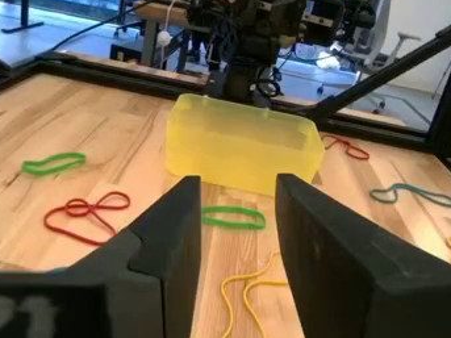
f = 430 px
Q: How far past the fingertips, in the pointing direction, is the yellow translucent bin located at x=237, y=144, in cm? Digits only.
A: 35.0
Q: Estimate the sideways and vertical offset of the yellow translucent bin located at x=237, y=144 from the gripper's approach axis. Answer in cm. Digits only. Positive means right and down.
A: [2.6, 13.6]
